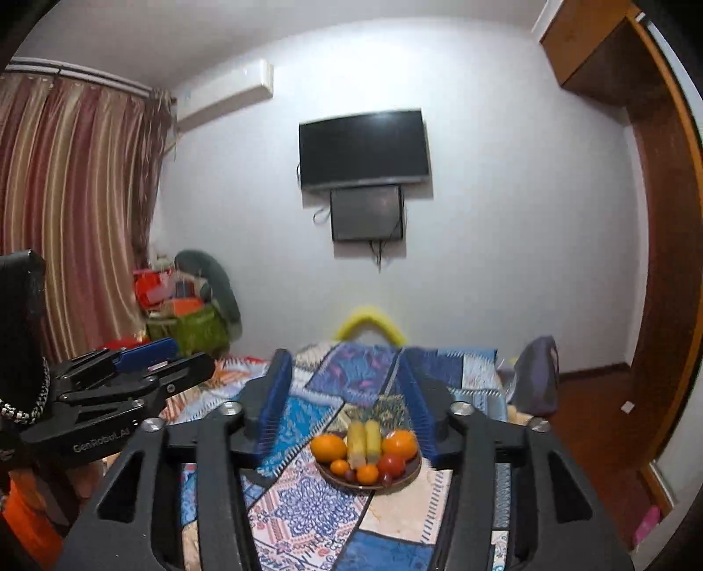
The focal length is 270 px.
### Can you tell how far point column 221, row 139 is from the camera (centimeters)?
approx. 158.9 centimeters

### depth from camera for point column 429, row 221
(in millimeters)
approx. 1396 millimeters

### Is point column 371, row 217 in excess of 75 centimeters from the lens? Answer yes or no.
yes

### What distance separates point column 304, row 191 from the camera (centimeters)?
approx. 153.0 centimeters

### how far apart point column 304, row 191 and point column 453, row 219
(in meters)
approx. 0.870 meters

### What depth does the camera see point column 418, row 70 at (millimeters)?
approx. 1204 millimeters

